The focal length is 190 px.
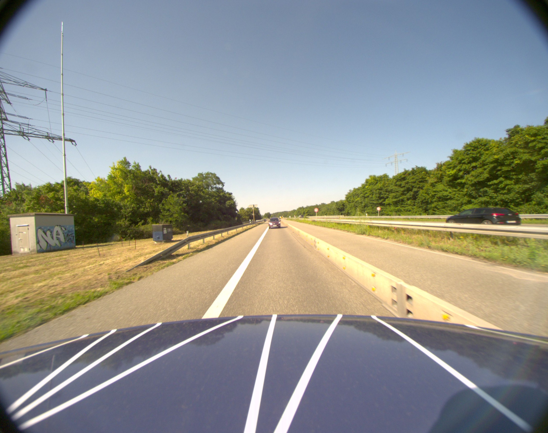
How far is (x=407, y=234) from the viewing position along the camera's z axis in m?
11.3

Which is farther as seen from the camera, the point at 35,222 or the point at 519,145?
the point at 519,145

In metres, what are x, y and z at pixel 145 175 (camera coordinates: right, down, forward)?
(-20.58, -6.83, 30.69)

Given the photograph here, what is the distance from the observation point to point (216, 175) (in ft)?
141

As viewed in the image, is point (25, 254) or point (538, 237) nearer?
point (538, 237)

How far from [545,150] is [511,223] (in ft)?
40.8

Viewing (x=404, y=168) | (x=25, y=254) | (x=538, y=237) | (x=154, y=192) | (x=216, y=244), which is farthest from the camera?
(x=404, y=168)

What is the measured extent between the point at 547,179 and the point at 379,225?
2249 cm

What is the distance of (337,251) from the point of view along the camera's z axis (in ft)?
29.3

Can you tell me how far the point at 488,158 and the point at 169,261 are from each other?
3345cm

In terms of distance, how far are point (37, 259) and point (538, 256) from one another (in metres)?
22.2

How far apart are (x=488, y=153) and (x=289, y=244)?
86.8ft

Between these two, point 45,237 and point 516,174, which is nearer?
point 45,237

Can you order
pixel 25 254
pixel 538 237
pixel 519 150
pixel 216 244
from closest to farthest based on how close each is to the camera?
pixel 538 237
pixel 216 244
pixel 25 254
pixel 519 150

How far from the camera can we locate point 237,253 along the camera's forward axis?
912 cm

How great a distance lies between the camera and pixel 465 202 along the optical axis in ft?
82.2

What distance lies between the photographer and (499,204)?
2127 centimetres

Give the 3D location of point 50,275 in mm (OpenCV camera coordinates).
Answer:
(-7800, 1959, 6690)

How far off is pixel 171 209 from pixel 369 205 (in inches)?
1739

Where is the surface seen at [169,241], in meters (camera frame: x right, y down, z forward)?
(-8.09, 1.74, 14.78)

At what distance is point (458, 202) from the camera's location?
25.7m

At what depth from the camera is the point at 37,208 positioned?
784 inches

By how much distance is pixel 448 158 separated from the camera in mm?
25986
